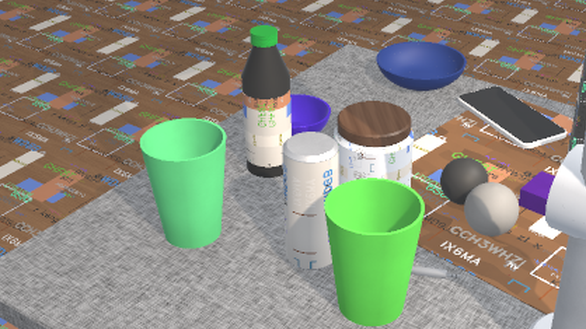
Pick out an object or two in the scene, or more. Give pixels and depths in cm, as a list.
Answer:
- ball (491, 209): 84.0 cm
- bowl (421, 65): 121.8 cm
- cup (187, 181): 81.6 cm

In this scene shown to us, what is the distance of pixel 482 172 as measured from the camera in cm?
89.8

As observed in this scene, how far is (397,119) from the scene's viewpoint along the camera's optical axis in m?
0.881

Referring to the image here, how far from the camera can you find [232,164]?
101.0 cm

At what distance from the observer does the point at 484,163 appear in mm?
998

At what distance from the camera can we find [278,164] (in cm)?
97.6

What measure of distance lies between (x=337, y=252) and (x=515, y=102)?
1.593ft

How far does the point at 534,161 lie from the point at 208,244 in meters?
0.408

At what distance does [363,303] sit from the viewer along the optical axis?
0.747 metres

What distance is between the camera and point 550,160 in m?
1.000

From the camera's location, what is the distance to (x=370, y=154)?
2.826 ft

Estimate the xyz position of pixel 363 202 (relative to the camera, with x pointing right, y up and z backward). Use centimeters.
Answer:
(6.6, -3.5, -77.5)

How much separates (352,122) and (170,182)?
0.200 meters

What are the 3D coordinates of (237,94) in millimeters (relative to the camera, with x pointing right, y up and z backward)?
(-180, 229, -2749)

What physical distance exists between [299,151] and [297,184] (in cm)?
3.1
